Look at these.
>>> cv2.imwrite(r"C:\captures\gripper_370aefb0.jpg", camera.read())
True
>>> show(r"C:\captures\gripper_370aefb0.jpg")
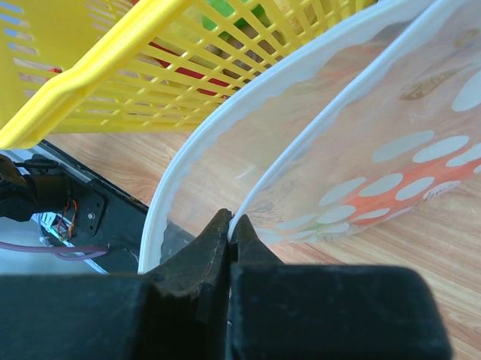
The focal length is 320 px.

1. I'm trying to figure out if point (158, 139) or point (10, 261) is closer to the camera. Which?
point (158, 139)
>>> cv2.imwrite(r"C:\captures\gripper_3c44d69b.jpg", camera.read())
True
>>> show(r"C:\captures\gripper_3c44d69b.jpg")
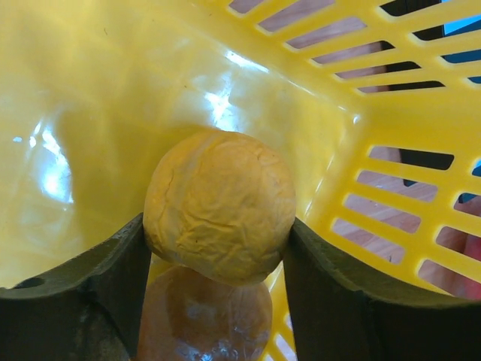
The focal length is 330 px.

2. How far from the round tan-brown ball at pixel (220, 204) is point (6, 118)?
0.093 meters
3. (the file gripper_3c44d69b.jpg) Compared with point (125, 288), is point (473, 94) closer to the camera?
nope
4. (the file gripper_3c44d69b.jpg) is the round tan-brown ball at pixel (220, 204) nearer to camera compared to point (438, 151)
yep
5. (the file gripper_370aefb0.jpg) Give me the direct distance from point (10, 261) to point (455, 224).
0.744 meters
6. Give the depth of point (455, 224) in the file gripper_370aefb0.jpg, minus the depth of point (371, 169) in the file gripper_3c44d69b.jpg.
0.136 meters
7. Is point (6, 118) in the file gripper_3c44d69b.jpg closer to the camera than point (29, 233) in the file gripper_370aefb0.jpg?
yep
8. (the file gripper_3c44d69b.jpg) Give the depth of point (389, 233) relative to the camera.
0.146 meters
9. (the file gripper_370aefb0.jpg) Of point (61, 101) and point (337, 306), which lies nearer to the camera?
point (337, 306)
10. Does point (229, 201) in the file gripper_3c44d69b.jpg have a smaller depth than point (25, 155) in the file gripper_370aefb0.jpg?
yep
